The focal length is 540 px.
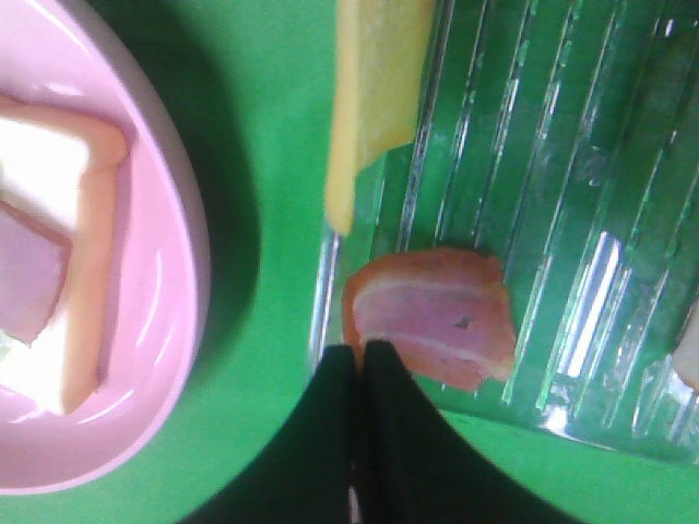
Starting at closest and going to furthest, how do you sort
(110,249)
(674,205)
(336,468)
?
(336,468) → (674,205) → (110,249)

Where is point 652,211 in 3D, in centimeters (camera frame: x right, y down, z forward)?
(8.8, -0.9, 16.1)

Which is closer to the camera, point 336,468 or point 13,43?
point 336,468

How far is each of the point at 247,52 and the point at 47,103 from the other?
0.069 metres

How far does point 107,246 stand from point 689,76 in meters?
0.183

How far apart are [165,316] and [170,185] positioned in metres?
0.065

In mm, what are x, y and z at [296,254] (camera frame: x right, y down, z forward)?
(-18, 4, 188)

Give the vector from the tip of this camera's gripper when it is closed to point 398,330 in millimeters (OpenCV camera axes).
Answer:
(15, -3, 55)

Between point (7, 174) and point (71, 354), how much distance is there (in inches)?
2.55

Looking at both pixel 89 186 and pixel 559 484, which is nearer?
pixel 89 186

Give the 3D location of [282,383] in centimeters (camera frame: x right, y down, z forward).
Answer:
(-2.6, 5.4, 20.7)

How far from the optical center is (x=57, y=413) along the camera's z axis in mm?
200

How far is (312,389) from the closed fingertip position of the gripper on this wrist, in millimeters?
26

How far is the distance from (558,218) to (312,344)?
9.4cm

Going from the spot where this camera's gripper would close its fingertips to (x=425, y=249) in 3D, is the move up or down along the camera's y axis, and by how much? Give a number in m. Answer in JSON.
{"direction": "up", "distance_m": 0.029}

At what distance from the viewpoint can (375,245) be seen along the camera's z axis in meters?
0.180

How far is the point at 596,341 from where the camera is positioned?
17.6 cm

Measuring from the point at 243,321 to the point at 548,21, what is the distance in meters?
0.139

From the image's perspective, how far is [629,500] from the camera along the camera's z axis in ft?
0.642

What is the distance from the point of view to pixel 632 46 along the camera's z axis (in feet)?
0.485

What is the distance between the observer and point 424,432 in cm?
8.2

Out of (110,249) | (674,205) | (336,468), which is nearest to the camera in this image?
(336,468)

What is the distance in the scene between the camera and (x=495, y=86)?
0.158 meters

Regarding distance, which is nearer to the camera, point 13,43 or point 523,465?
point 13,43

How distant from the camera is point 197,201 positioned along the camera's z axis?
0.541 ft

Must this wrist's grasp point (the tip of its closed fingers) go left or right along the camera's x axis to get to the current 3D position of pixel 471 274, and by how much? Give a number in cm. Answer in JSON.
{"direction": "right", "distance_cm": 3.8}

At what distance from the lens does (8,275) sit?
17.0cm
